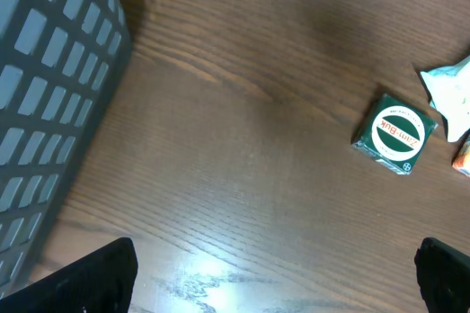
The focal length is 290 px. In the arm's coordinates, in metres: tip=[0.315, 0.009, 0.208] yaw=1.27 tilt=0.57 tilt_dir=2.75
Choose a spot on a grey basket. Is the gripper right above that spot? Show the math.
Grey basket: pixel (58, 46)
Going straight down, the gripper lands at: (259, 205)
Offset right in the image ≈ -0.141 m
Offset up in the image ≈ 0.113 m
Image right, in the arm's axes = (cos(yaw), sin(yaw)) = (cos(1.27), sin(1.27)) = (0.296, 0.955)
Image up, in the arm's axes = (-sin(yaw), cos(yaw)) = (-0.955, 0.296)
Move = offset right · image right + offset up · image up = -0.141 · (0.296, 0.955) + 0.113 · (-0.955, 0.296) = (-0.150, -0.101) m
New position = tip + move = (0.315, 0.009) + (-0.150, -0.101) = (0.165, -0.092) m
Distance to move = √((-0.150)² + (-0.101)²) = 0.181 m
Lined up (within 0.02 m)? 0.181 ≥ 0.02, so no
